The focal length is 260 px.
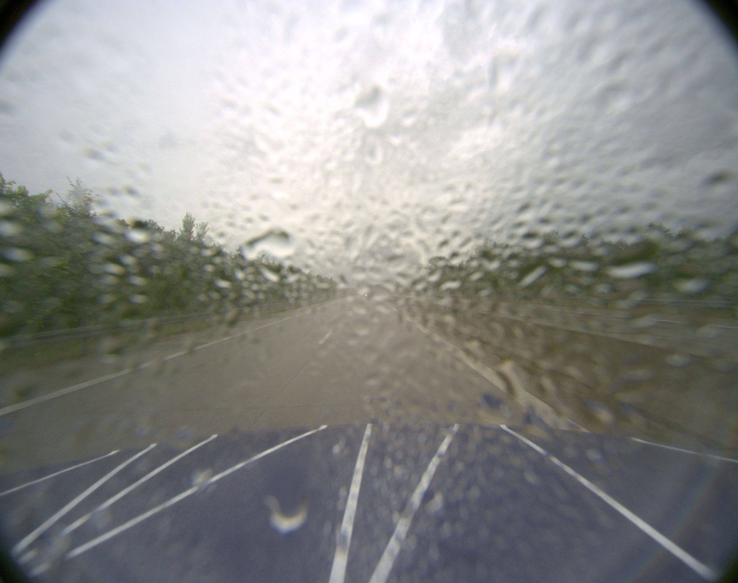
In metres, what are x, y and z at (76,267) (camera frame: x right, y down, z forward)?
(-10.94, -0.99, 9.64)

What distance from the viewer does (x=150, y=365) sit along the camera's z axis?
21.4ft

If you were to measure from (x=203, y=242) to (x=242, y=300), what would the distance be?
6410 millimetres

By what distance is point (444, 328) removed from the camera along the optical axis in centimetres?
1077

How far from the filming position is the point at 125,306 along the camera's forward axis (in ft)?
108

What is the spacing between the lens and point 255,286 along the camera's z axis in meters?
27.7

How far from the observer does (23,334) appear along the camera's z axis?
8.37 meters

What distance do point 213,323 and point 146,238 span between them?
68.8m

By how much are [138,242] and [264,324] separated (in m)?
73.1

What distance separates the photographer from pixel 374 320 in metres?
14.4

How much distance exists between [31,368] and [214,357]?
4911mm

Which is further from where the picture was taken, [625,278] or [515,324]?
[625,278]

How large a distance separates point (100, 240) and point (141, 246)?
232ft

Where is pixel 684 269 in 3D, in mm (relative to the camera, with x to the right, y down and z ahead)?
(18642, -1463, 15363)

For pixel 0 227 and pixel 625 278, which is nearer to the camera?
pixel 0 227

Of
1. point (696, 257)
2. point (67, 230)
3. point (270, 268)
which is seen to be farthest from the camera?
point (270, 268)

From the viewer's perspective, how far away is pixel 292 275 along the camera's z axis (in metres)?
39.9

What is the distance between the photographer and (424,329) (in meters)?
10.7

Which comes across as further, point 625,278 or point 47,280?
point 625,278

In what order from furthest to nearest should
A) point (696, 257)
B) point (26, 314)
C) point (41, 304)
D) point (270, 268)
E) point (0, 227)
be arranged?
point (270, 268) → point (696, 257) → point (41, 304) → point (26, 314) → point (0, 227)

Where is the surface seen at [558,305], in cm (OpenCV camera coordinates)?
(1569, 96, 2167)

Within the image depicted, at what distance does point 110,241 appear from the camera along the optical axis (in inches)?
449

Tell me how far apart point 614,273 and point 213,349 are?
2686 cm
